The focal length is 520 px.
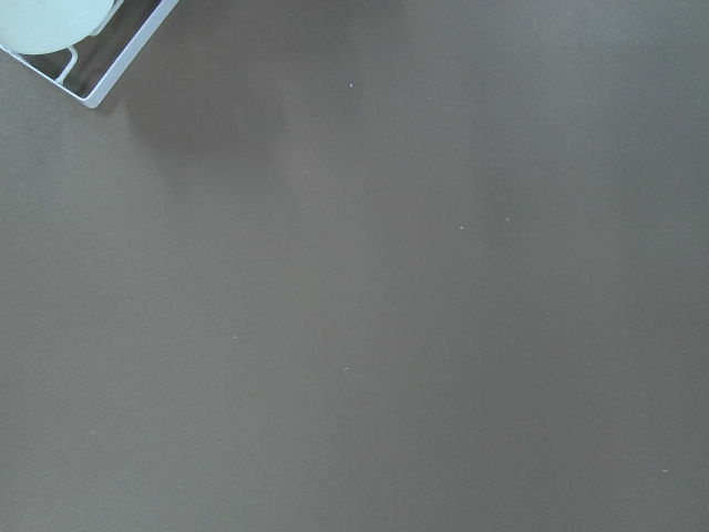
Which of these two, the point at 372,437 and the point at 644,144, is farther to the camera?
the point at 644,144

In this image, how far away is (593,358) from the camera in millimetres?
376

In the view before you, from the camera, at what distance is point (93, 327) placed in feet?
1.171

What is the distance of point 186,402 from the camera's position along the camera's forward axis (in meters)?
0.356

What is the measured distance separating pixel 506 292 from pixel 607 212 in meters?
0.099

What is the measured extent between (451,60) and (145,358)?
313 mm

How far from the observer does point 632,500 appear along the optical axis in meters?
0.367

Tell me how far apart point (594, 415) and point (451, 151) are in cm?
21.9

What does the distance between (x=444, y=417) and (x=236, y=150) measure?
24.4cm

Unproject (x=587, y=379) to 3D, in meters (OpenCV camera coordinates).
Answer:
(0.169, 0.080, 0.374)

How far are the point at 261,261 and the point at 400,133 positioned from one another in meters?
0.140

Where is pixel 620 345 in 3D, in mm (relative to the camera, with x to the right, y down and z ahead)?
(195, 56, 378)

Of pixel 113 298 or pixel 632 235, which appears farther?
pixel 632 235

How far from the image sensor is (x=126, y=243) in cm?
36.4

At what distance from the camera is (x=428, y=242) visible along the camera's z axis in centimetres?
37.8

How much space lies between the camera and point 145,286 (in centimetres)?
36.2

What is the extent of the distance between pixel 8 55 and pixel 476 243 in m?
0.369

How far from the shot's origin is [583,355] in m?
0.376

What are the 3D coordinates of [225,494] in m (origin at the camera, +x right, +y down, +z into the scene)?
(-0.088, 0.154, 0.351)

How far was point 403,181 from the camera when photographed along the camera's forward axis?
1.251 ft
